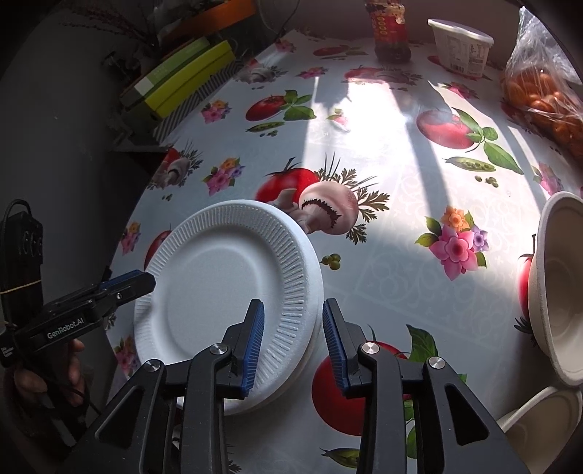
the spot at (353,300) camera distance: 14 centimeters.
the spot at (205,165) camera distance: 27 centimeters.
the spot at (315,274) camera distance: 14 centimeters.
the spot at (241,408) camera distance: 11 centimeters.
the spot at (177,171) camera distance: 30 centimeters.
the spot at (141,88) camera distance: 32 centimeters.
